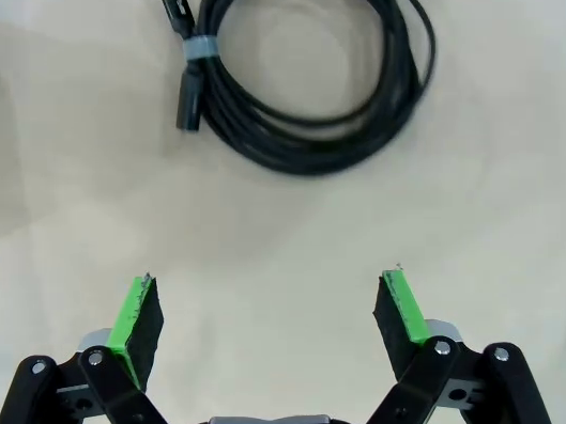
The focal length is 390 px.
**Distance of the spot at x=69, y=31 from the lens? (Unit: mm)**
194 millimeters

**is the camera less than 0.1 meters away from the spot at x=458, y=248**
no

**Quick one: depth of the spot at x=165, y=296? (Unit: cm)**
23.7 centimeters

